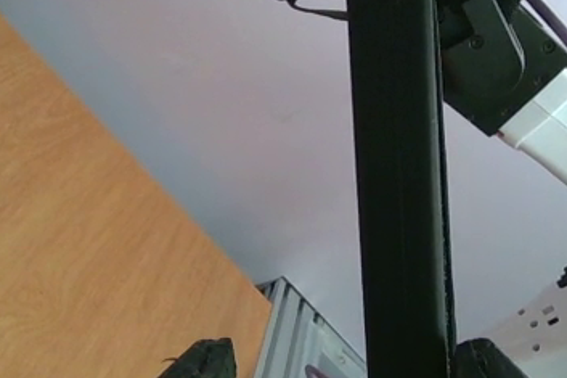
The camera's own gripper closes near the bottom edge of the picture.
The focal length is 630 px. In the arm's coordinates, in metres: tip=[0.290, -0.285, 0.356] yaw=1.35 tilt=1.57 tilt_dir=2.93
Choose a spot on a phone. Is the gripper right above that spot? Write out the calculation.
Phone: at (399, 124)
Going straight down, the gripper lands at: (341, 374)
Error right in the picture ≈ -0.022 m (measured in the arm's xy plane; from this camera angle, the point appears right of the landing spot)
Error up in the picture ≈ 0.013 m
Picture right, in the arm's axes = (cos(yaw), sin(yaw)) = (cos(1.35), sin(1.35)) = (0.219, 0.976)
Picture up, in the arm's axes = (-sin(yaw), cos(yaw)) = (-0.976, 0.219)
Move = error right × picture right + error up × picture up = -0.022 × (0.219, 0.976) + 0.013 × (-0.976, 0.219) = (-0.018, -0.019) m
Goal = tip + move = (0.290, -0.285) + (-0.018, -0.019) = (0.272, -0.304) m
Length of the move = √((-0.018)² + (-0.019)²) = 0.026 m
Lined up (within 0.02 m)? 0.026 ≥ 0.02, so no
